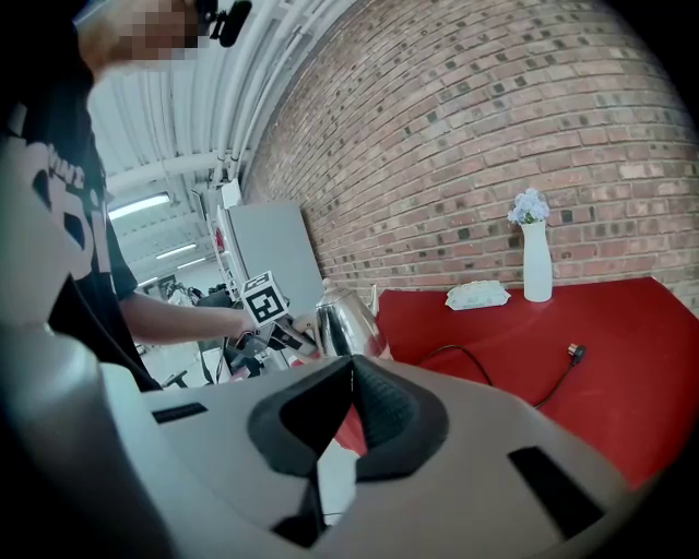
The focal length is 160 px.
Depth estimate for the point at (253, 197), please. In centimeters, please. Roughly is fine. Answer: 208
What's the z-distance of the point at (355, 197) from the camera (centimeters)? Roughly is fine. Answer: 86
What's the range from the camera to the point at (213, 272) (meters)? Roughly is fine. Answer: 4.20
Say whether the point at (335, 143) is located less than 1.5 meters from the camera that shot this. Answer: yes
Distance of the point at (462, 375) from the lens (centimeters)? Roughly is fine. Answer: 27
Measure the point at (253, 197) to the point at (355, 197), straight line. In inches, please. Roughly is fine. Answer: 80
